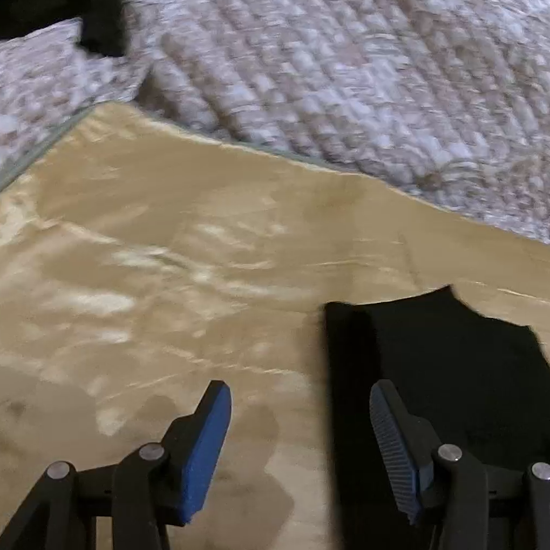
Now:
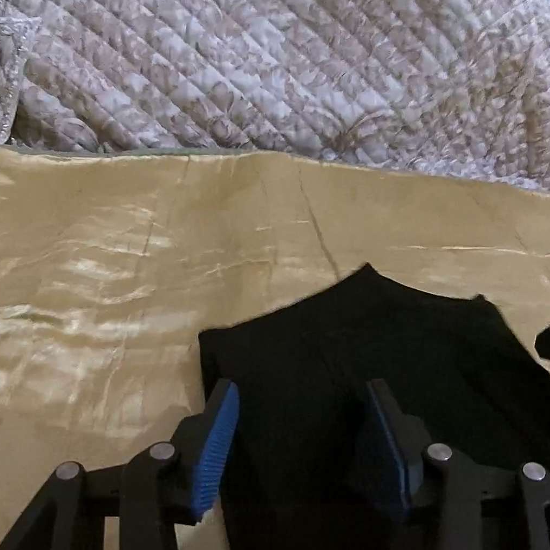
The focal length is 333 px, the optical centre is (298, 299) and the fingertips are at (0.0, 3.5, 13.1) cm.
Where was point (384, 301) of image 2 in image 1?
[457, 315]
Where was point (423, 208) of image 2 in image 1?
[487, 252]
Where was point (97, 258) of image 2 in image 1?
[225, 227]
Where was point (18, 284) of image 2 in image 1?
[151, 228]
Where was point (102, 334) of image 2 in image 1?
[229, 289]
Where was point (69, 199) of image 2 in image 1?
[193, 170]
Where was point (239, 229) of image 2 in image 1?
[346, 235]
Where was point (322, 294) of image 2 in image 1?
[412, 299]
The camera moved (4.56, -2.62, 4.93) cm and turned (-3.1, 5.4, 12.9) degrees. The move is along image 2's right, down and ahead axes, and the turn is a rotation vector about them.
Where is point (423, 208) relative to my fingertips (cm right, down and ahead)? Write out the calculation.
In image 1: (487, 252)
Lens distortion: too large to triangulate
Depth ~ 32.4 cm
Right of the camera ~ 13.2 cm
Down from the camera ~ -9.7 cm
From the fingertips = (right, down, depth) - fingertips = (13.2, -9.7, 32.4) - (0.0, 3.5, 13.1) = (13.2, -13.2, 19.3) cm
Between the fingers? no
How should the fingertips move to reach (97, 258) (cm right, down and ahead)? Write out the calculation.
In image 1: (225, 227)
Lens distortion: too large to triangulate
Depth ~ 20.5 cm
Right of the camera ~ -14.3 cm
Down from the camera ~ -2.9 cm
From the fingertips = (right, down, depth) - fingertips = (-14.3, -2.9, 20.5) - (0.0, 3.5, 13.1) = (-14.3, -6.4, 7.4) cm
Between the fingers? no
